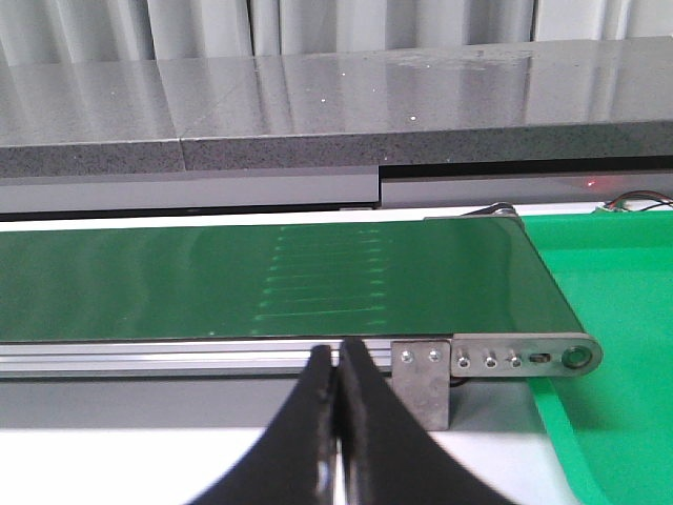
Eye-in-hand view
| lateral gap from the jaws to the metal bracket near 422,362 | Right by 2 inches |
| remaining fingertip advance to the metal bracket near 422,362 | 6 inches |
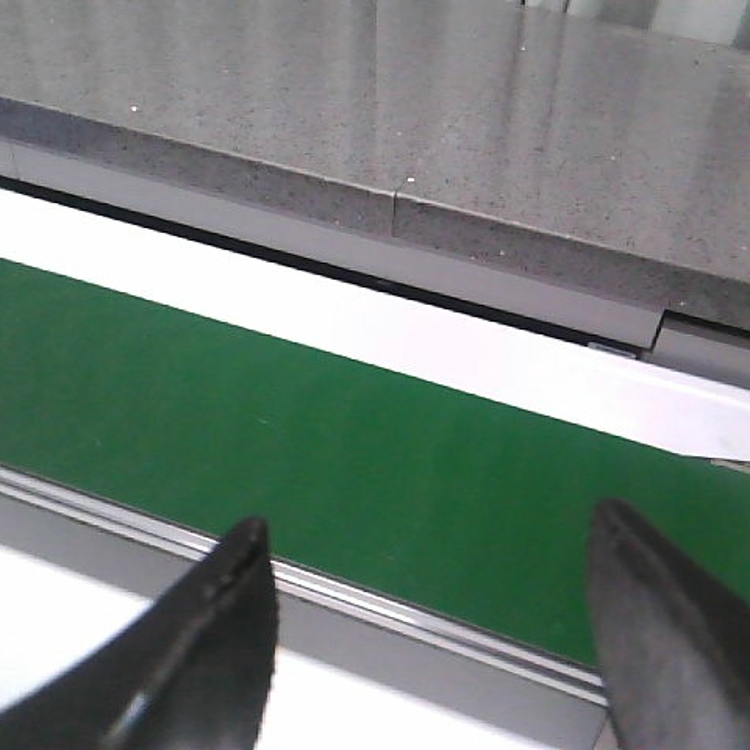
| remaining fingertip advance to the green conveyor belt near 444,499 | 10 inches |
